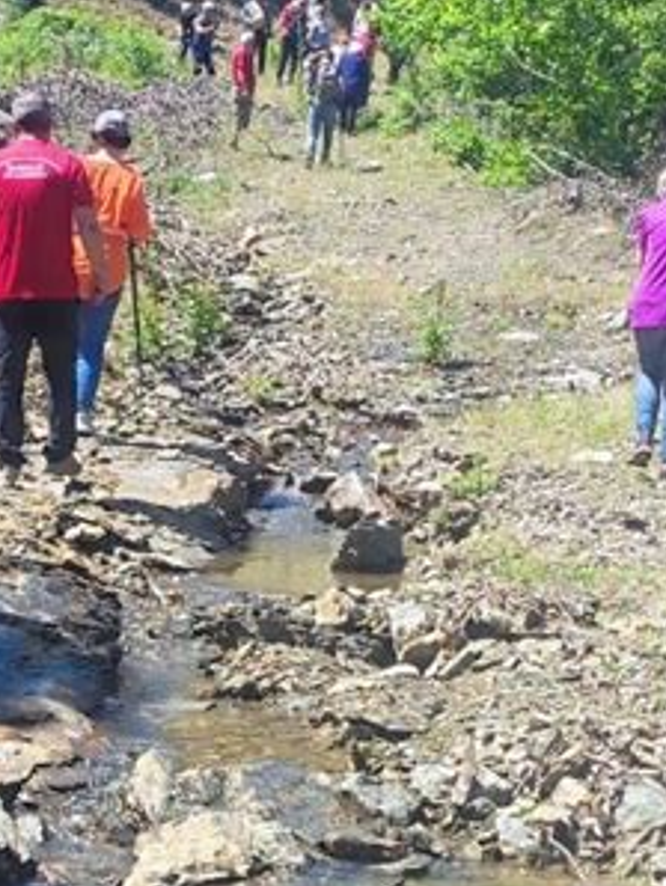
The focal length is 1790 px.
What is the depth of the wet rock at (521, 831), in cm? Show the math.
Edge pixels: (519, 814), (519, 860)
Real span ≈ 14.9 cm
Span in the image = 860 - 814 = 46 px
Depth = focal length * real span / span in the image = 1790 * 14.9 / 46 = 579.8 cm
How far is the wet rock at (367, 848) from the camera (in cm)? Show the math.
Edge pixels: (318, 841), (406, 854)
Real span ≈ 28.7 cm
Span in the image = sqrt((406 - 318)^2 + (854 - 841)^2) = 89 px
Depth = focal length * real span / span in the image = 1790 * 28.7 / 89 = 577.2 cm
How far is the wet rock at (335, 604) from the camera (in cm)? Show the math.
Edge pixels: (312, 606), (357, 606)
Real span ≈ 20.7 cm
Span in the image = 357 - 312 = 45 px
Depth = focal length * real span / span in the image = 1790 * 20.7 / 45 = 823.4 cm
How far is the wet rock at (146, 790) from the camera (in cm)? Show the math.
Edge pixels: (159, 750), (140, 817)
Real span ≈ 24.1 cm
Span in the image = sqrt((159 - 140)^2 + (817 - 750)^2) = 70 px
Depth = focal length * real span / span in the image = 1790 * 24.1 / 70 = 616.3 cm
